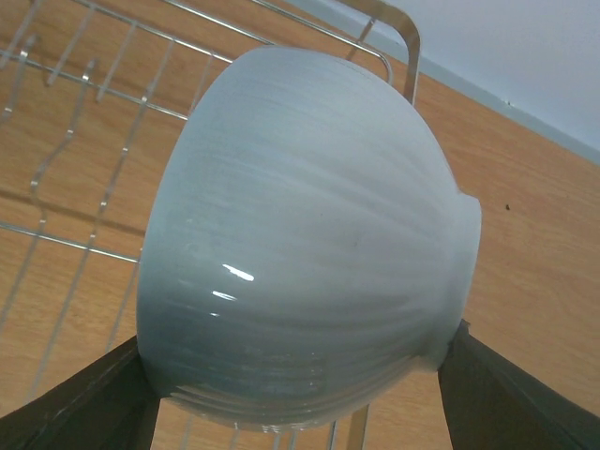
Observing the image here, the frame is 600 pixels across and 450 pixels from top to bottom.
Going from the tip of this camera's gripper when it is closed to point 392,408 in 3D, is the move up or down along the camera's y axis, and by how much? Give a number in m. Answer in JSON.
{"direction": "down", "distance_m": 0.115}

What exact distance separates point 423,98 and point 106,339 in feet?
1.164

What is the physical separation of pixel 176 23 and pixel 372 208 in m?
0.313

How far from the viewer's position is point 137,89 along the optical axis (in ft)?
0.950

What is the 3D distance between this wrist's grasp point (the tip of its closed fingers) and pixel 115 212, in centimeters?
21.9

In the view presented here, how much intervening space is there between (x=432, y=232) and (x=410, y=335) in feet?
0.076

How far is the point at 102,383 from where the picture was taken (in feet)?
0.221

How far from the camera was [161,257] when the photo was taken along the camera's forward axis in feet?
0.224

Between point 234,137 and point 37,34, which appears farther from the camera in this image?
point 37,34

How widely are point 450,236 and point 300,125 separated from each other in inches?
1.70

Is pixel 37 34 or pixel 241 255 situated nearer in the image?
pixel 241 255

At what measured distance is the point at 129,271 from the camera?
0.259 meters

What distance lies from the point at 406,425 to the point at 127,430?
274 millimetres

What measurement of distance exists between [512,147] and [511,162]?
19 millimetres

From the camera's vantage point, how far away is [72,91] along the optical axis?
0.901 ft

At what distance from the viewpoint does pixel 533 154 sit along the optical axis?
408 mm

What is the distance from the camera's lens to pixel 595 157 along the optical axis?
44.1 cm

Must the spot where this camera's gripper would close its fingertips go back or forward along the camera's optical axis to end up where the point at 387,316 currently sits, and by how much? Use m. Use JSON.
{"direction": "back", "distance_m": 0.019}

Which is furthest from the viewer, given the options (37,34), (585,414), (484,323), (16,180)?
(484,323)

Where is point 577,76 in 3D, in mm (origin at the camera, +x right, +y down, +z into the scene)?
(281, -146, 366)

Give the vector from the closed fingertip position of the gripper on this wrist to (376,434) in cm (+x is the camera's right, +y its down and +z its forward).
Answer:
(6.1, 13.2, 19.0)

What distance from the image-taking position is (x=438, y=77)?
0.394 meters

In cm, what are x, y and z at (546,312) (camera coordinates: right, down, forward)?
(24.7, 9.0, 36.2)

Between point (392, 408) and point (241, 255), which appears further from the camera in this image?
point (392, 408)

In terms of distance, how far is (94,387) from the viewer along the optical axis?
6.5 centimetres

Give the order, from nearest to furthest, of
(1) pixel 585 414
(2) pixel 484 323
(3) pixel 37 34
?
(1) pixel 585 414
(3) pixel 37 34
(2) pixel 484 323

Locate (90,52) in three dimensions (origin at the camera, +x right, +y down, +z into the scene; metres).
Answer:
(-0.161, -0.132, 0.285)
